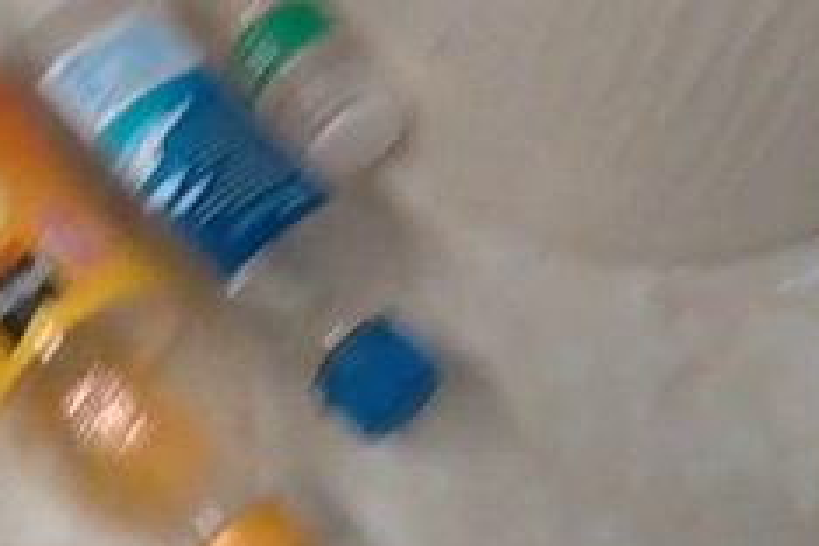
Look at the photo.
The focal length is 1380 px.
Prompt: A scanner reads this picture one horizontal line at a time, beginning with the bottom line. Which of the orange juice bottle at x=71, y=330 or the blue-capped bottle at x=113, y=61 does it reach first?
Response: the orange juice bottle

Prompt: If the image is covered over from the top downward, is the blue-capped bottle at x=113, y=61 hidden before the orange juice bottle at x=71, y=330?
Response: yes

